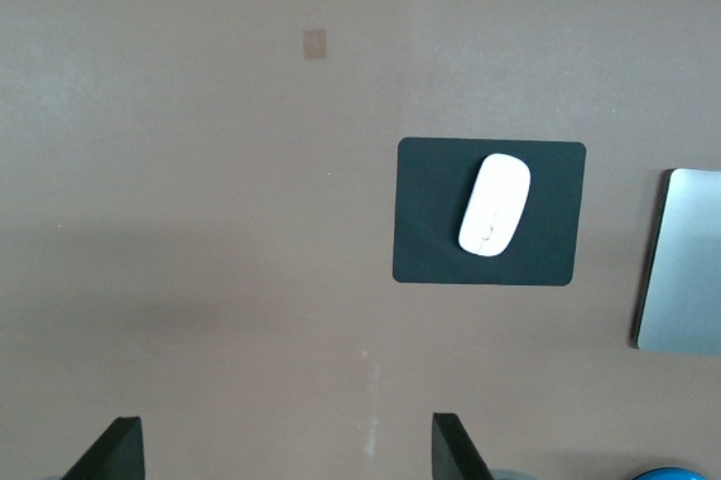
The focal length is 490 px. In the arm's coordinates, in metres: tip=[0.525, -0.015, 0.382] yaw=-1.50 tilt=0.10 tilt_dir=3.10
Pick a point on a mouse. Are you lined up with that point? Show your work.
Mouse: pixel (493, 204)
Where the gripper would land: (315, 230)
Gap right in the picture ≈ 0.191 m
Gap up in the picture ≈ 0.030 m
Picture right, in the arm's axes = (cos(yaw), sin(yaw)) = (cos(-1.50), sin(-1.50)) = (0.071, -0.997)
Picture up, in the arm's axes = (-sin(yaw), cos(yaw)) = (0.997, 0.071)
Move = gap right × picture right + gap up × picture up = 0.191 × (0.071, -0.997) + 0.030 × (0.997, 0.071) = (0.043, -0.188) m
New position = tip + move = (0.525, -0.015) + (0.043, -0.188) = (0.568, -0.203) m
Length of the move = √(0.043² + (-0.188)²) = 0.193 m
Lined up (within 0.02 m)? 0.193 ≥ 0.02, so no
